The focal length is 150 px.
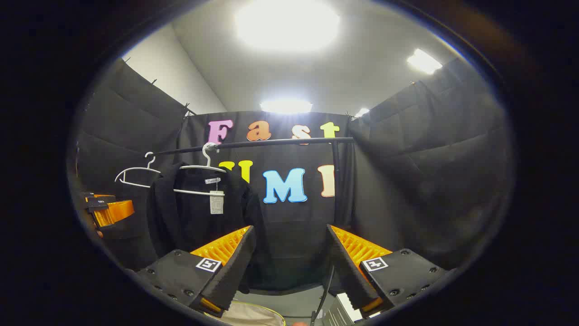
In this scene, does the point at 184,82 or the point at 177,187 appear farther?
the point at 184,82

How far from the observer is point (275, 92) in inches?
103.55

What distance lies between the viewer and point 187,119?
4.016 feet

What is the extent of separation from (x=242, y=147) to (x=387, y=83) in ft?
9.839

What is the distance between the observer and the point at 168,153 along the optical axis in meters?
0.458

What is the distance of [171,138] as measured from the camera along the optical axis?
1.042 metres

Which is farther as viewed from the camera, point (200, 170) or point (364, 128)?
point (364, 128)

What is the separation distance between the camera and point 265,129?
1.294 metres

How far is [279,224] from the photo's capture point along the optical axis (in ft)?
3.287

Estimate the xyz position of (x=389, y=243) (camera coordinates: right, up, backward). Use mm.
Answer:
(609, -543, -619)

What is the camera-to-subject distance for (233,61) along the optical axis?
167.6 cm

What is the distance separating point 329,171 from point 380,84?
257.9 centimetres

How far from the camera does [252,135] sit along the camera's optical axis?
126.5 cm

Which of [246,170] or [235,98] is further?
[235,98]

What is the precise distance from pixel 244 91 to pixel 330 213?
115.07 inches

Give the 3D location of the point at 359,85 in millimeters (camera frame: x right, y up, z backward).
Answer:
(1362, 1816, -2207)

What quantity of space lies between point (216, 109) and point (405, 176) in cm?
342.1
